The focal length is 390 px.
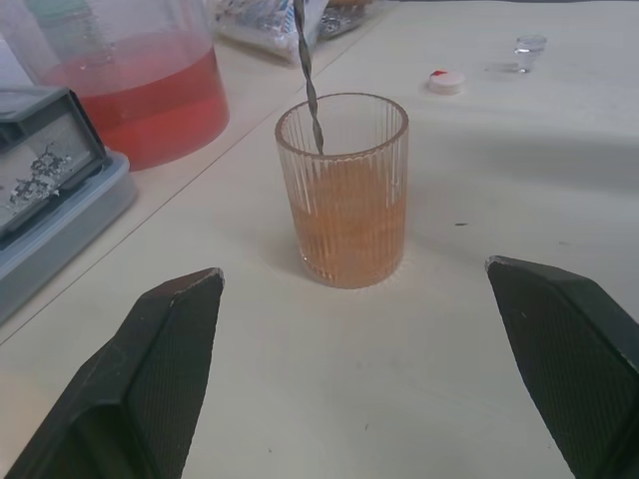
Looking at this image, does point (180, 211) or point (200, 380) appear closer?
point (200, 380)

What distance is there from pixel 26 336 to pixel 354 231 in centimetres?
21.5

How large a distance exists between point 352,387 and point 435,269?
0.090 meters

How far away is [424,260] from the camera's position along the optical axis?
0.807 ft

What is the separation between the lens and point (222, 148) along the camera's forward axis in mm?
386

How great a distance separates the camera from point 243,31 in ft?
1.769

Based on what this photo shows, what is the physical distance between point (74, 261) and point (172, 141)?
138 mm

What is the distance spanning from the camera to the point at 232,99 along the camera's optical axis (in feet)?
1.511

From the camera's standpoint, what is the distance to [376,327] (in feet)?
0.707

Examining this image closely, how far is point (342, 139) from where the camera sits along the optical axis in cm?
23.7

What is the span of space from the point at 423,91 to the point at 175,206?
0.275 m

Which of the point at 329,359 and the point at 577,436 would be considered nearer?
the point at 577,436

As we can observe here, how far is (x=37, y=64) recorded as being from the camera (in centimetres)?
30.7

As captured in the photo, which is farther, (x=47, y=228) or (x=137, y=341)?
(x=47, y=228)

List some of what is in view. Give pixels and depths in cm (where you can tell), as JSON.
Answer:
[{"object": "long spoon", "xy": [307, 69]}, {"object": "small white cap", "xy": [446, 81], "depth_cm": 40.1}]

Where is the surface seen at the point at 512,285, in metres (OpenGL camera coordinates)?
(0.045, -0.011, -0.089)

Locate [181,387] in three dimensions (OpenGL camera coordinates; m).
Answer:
(-0.024, -0.027, -0.072)

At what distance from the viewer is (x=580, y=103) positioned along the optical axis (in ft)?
1.154
